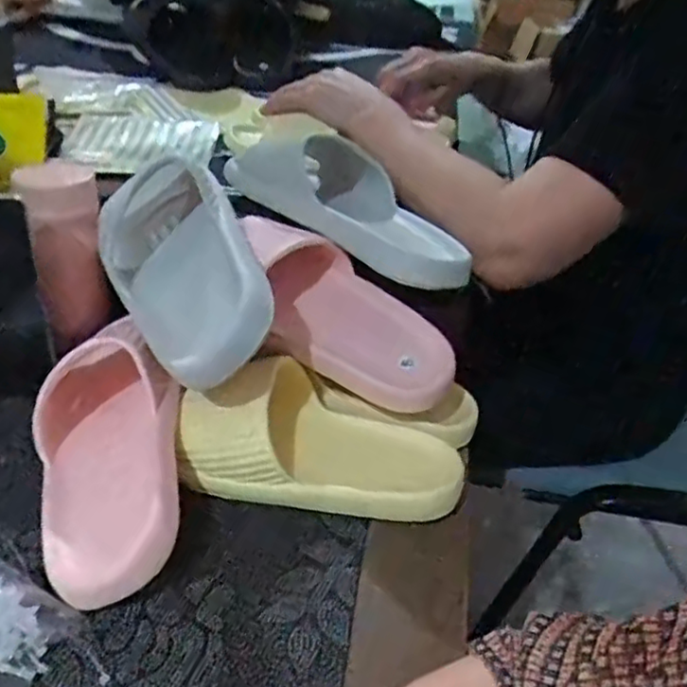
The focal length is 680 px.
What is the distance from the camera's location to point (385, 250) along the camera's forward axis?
0.497 metres

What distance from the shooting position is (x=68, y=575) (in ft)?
1.310

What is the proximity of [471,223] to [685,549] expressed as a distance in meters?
1.012

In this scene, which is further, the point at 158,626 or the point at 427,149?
the point at 427,149

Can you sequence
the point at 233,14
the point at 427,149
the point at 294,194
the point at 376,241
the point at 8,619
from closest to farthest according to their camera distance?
the point at 8,619 → the point at 376,241 → the point at 294,194 → the point at 427,149 → the point at 233,14

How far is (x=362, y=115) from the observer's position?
2.273 feet

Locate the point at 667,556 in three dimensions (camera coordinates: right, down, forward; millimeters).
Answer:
(633, 417, 1322)

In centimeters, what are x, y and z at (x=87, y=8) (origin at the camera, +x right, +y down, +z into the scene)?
(-47.7, -62.4, 126.4)

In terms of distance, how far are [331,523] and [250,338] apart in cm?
14.1

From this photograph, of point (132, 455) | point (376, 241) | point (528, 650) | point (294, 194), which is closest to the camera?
point (528, 650)

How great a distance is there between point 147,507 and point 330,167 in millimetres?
359

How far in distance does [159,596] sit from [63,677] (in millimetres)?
65

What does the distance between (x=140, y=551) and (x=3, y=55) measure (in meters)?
0.499

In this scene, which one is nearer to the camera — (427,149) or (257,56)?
(427,149)

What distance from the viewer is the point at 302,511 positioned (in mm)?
467

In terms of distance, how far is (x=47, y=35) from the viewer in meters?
1.202

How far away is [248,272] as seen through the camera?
456mm

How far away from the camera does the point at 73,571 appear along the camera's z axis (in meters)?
0.401

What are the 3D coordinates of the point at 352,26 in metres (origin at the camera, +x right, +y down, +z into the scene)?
(0.016, -0.551, 1.175)

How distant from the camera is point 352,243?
51.5 cm

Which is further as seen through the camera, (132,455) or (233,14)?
(233,14)

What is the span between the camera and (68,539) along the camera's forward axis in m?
0.416

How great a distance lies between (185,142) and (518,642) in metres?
0.692
